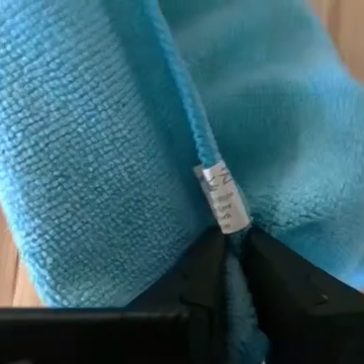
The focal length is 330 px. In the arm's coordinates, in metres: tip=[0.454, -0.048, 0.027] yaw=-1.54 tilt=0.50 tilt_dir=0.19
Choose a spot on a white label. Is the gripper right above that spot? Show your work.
White label: at (225, 197)
Where the gripper would land: (239, 239)
Gap right in the image: about -0.004 m
Gap up in the image: about 0.013 m
Image right, in the arm's axes = (cos(yaw), sin(yaw)) = (cos(-1.54), sin(-1.54)) = (0.031, -1.000)
Image up, in the arm's axes = (-sin(yaw), cos(yaw)) = (1.000, 0.031)
Move = gap right * image right + gap up * image up = -0.004 * (0.031, -1.000) + 0.013 * (1.000, 0.031) = (0.013, 0.004) m
New position = tip + move = (0.454, -0.048) + (0.013, 0.004) = (0.467, -0.044) m
Distance to move = sqrt(0.013^2 + 0.004^2) = 0.014 m
Lined up (within 0.02 m)? 0.014 < 0.02, so yes
